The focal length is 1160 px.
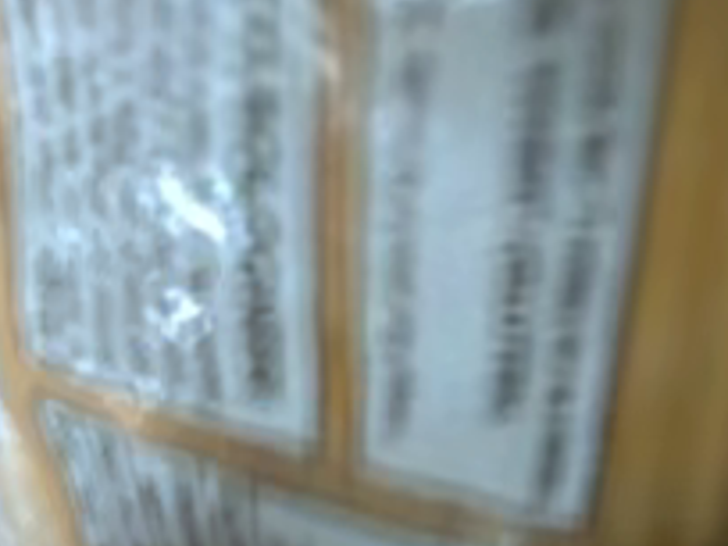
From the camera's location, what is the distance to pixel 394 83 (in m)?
0.065

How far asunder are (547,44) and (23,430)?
54 mm

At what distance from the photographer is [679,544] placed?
70 millimetres

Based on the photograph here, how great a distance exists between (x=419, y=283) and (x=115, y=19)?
0.090ft

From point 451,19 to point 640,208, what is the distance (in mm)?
14

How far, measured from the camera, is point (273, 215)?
0.237 feet

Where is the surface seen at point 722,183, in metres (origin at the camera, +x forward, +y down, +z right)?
(0.062, -0.005, 0.019)

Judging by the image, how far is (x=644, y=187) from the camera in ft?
0.203

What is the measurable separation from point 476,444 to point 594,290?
0.040 ft

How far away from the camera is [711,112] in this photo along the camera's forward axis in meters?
0.060

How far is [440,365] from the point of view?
0.069 metres

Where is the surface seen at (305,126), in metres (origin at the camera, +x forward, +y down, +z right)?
(0.069, -0.008, -0.003)

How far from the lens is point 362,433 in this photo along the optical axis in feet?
0.237

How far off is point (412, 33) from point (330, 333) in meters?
0.019

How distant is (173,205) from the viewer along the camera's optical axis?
0.253 ft

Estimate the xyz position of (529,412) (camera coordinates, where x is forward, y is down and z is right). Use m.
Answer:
(0.068, 0.008, 0.010)

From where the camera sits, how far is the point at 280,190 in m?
0.071
